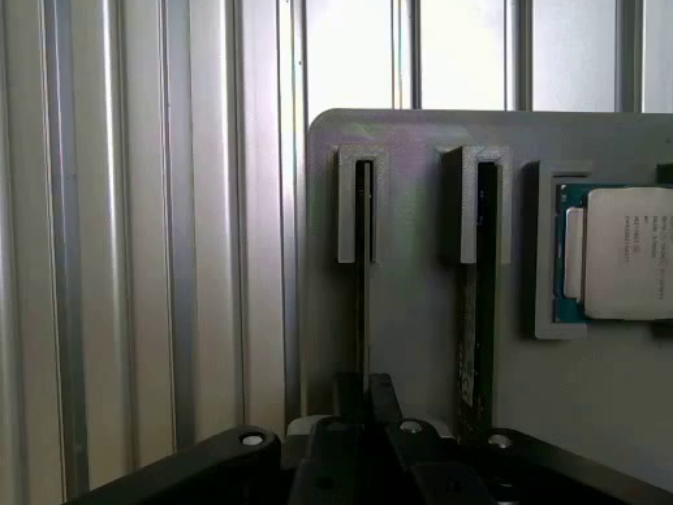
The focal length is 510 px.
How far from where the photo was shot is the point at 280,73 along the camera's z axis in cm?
17.7

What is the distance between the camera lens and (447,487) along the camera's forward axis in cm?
8.3

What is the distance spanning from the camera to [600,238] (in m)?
0.163

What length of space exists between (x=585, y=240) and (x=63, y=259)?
0.176 m

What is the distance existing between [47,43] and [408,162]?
0.132m

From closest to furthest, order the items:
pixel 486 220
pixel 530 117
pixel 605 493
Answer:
pixel 605 493
pixel 486 220
pixel 530 117

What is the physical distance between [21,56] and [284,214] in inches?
4.17

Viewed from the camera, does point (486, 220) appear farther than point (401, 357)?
No

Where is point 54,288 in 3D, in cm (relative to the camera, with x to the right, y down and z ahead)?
(-9.9, 1.3, 17.6)

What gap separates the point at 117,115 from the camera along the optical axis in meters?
0.175

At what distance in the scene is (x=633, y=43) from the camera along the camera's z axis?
0.186m

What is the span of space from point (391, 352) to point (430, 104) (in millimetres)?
87

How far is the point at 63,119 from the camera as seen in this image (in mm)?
175

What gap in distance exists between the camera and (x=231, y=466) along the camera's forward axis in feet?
0.304

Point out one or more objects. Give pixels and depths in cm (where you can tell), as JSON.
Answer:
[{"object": "gray fixture", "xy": [633, 447], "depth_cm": 18.2}, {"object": "ram", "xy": [361, 302]}]

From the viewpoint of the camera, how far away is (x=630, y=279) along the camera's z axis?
0.540 feet

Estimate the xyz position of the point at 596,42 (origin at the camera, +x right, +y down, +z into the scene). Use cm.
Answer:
(9.2, -7.5, 18.2)

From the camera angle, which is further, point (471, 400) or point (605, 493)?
point (471, 400)
